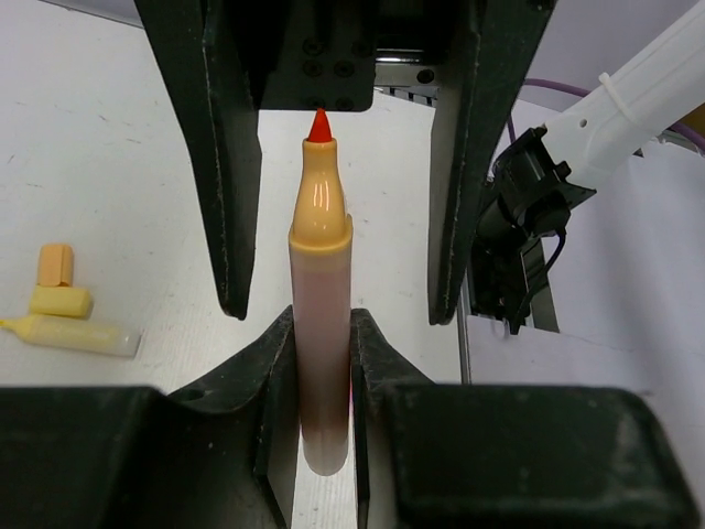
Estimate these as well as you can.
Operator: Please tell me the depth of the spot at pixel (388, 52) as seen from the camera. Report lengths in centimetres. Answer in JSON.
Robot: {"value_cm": 13.3}
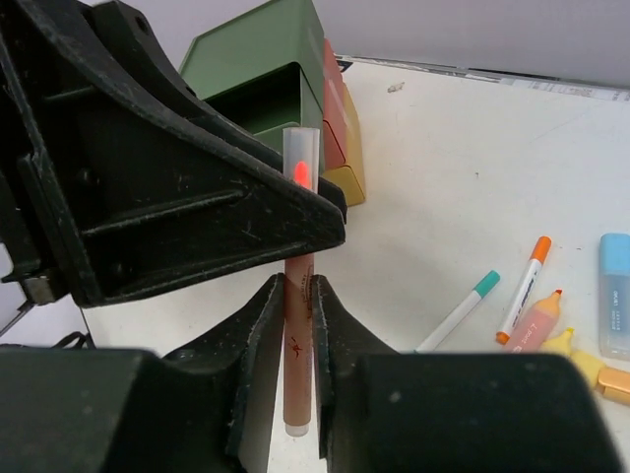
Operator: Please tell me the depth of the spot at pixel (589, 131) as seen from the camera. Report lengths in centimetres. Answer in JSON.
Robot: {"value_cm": 45.5}
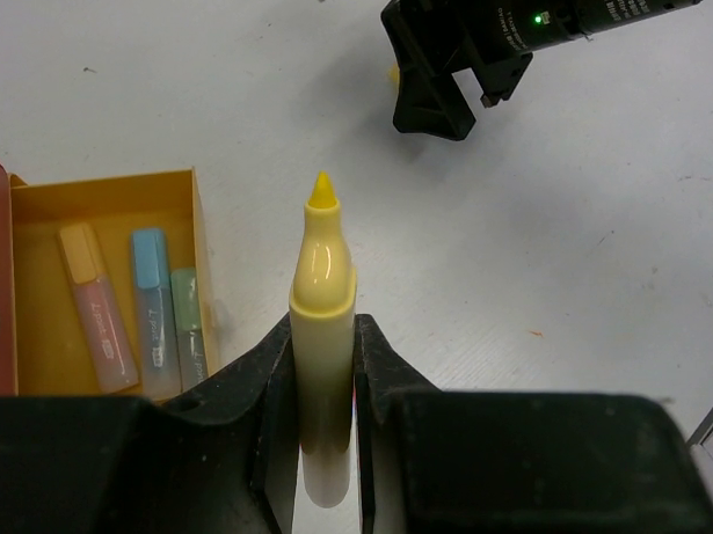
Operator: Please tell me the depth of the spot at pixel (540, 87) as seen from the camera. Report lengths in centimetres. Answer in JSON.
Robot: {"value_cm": 42.4}
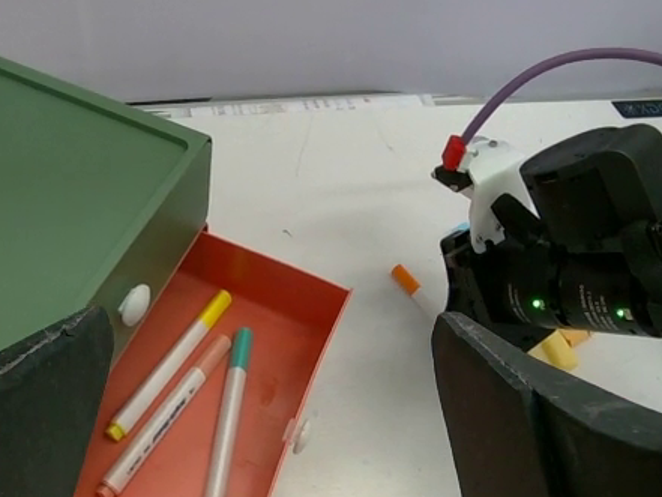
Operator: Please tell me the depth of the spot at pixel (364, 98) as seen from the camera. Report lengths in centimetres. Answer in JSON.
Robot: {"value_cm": 71.5}
